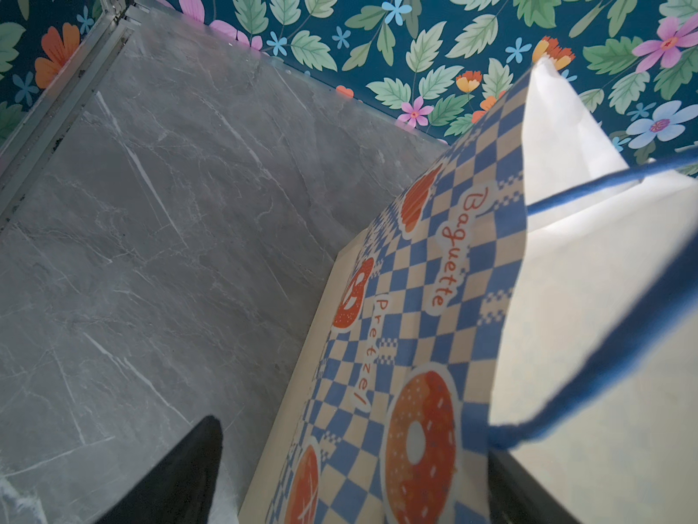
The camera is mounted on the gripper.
Question: Could you estimate how far the point at (432,233) is from the camera?
A) 13 cm
B) 25 cm
Answer: A

Question: Could you estimate how far the point at (207,103) is from the camera?
A) 16 cm
B) 39 cm
C) 10 cm
D) 25 cm
Answer: B

Question: Could you estimate how far the point at (472,37) is from the camera?
A) 42 cm
B) 63 cm
C) 29 cm
Answer: A

Question: Could you estimate how far the point at (22,274) is from the camera?
A) 26 cm
B) 3 cm
C) 5 cm
D) 12 cm
Answer: A

Question: Could you estimate how far the point at (49,221) is from the camera?
A) 8 cm
B) 15 cm
C) 28 cm
D) 4 cm
Answer: C

